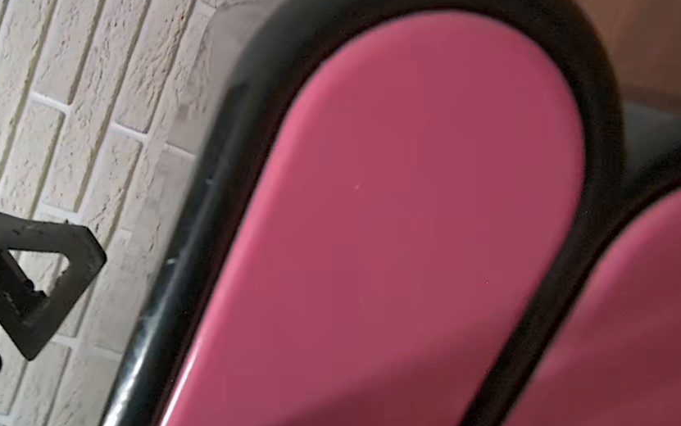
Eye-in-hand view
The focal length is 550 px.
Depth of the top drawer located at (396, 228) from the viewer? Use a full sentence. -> From the lens, the top drawer located at (396, 228) is about 8.6 centimetres away.
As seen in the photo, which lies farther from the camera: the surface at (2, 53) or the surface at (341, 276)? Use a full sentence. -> Out of the surface at (2, 53) and the surface at (341, 276), the one further from the camera is the surface at (2, 53).
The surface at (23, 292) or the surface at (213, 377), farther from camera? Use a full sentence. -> Comparing how far the surface at (23, 292) and the surface at (213, 377) are from the camera, the farther is the surface at (23, 292).
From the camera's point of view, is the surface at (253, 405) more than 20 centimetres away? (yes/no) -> No
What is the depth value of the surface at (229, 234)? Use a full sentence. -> By my estimate, the surface at (229, 234) is 8.1 centimetres from the camera.
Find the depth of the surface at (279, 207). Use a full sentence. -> Along the camera's viewing axis, the surface at (279, 207) is 8.1 centimetres out.
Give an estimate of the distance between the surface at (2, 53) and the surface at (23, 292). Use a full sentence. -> Going straight from the surface at (2, 53) to the surface at (23, 292) covers 44.1 centimetres.
